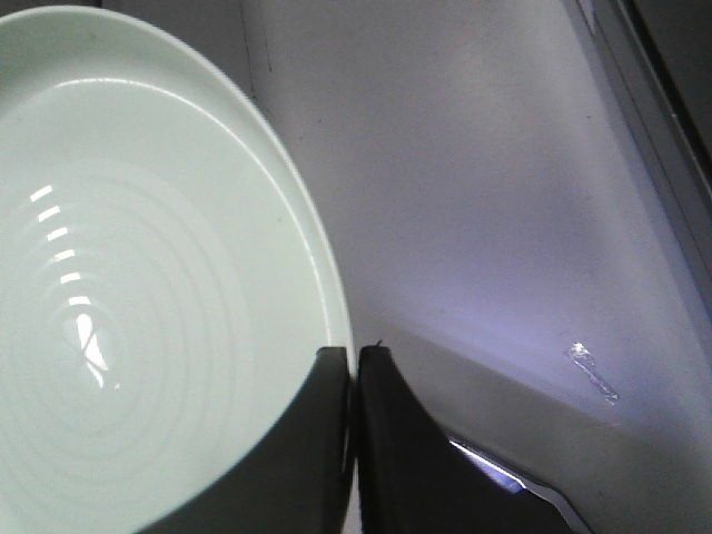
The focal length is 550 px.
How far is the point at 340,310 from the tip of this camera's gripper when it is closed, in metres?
0.02

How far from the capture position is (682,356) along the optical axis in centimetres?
96.0

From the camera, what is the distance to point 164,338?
144 mm

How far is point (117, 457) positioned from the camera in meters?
0.15

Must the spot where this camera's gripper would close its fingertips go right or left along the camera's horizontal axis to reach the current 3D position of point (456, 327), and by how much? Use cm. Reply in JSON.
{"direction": "right", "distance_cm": 19.7}

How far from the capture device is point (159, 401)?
144 millimetres

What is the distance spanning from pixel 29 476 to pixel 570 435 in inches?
39.75

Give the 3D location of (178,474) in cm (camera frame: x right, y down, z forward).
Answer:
(-4.5, 5.8, 14.2)

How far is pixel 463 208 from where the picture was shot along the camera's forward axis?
3.517 ft

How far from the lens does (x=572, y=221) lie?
3.394ft

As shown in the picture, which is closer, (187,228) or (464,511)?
(464,511)

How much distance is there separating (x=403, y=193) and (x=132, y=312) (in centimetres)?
94.3

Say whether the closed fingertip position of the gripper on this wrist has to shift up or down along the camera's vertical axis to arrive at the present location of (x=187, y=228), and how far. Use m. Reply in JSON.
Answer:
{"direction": "up", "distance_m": 0.035}

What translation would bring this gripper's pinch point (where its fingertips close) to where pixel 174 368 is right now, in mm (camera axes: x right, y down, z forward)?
(-47, 1, 23)

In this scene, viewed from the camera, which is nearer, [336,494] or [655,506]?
[336,494]

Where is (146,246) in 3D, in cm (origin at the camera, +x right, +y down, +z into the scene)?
(-5.6, 0.0, 14.7)

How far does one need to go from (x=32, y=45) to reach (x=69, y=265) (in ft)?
0.20

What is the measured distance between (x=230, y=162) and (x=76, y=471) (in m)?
0.10

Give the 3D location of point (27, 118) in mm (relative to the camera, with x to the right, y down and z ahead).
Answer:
(-95, -38, 161)

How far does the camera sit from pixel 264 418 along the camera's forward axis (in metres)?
0.14

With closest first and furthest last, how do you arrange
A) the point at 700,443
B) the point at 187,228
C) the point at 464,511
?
1. the point at 464,511
2. the point at 187,228
3. the point at 700,443

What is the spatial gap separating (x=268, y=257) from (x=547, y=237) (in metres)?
0.98

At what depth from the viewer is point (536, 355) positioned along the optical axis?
1.00 metres

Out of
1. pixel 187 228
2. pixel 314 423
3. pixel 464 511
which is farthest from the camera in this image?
pixel 187 228

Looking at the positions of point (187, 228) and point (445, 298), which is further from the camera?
point (445, 298)

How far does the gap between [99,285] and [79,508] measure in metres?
0.06

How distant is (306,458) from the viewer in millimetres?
74
